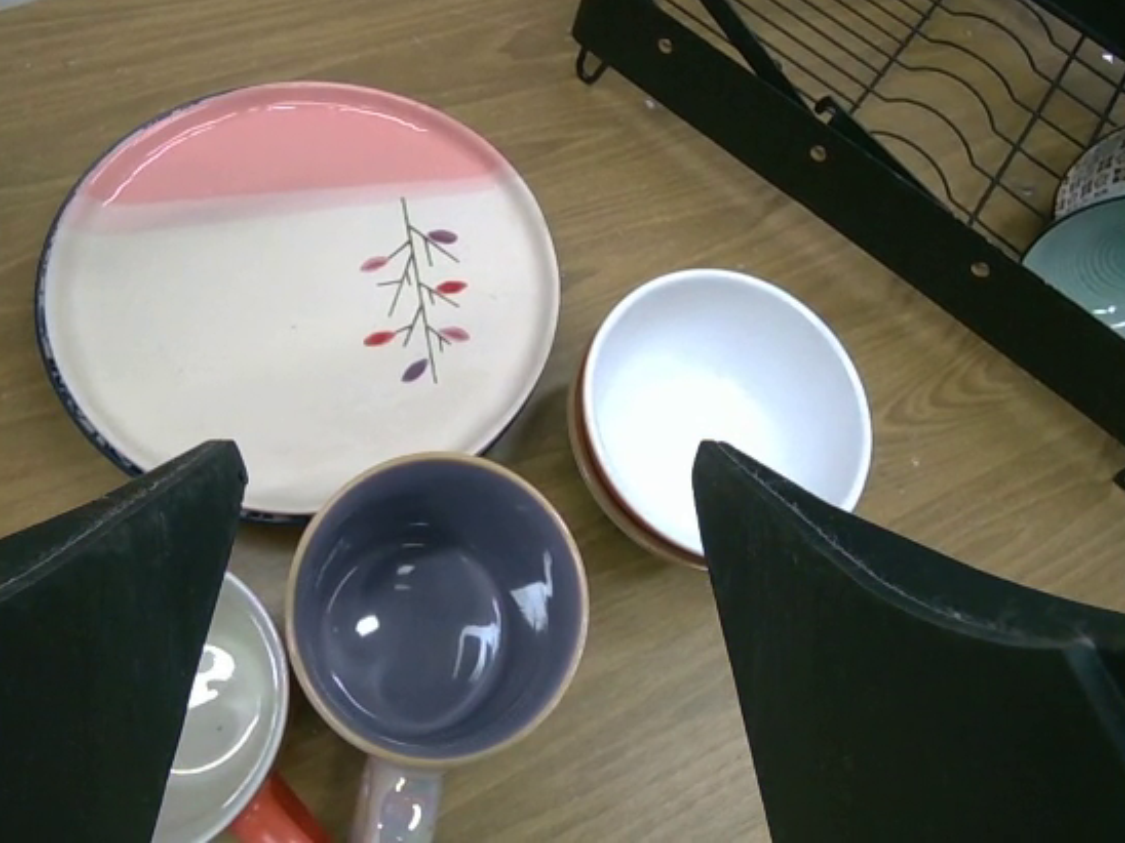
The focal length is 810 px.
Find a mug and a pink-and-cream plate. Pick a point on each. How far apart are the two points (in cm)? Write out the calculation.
Mug: at (438, 577), depth: about 33.0 cm
Pink-and-cream plate: at (304, 273), depth: about 34.2 cm
Gap in the image plane: about 13.9 cm
Depth gap = 34.2 - 33.0 = 1.2 cm
Distance = sqrt(gap in the image plane^2 + depth gap^2) = sqrt(13.9^2 + 1.2^2) = 14.0 cm
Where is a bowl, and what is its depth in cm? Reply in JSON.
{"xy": [707, 355], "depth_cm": 34.3}
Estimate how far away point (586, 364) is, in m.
0.304
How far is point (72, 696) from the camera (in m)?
0.092
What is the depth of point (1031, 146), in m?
0.487
